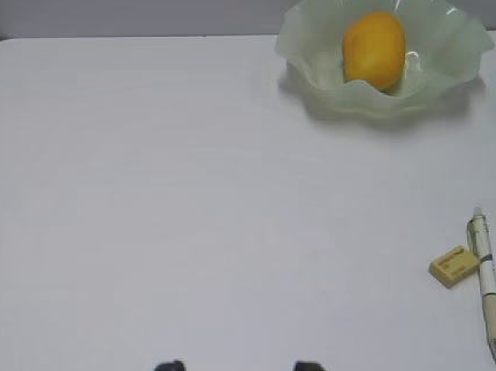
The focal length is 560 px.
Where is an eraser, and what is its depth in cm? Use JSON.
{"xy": [456, 265], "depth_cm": 42.9}
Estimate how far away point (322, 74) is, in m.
0.62
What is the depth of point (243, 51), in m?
0.67
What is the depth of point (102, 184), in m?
0.52
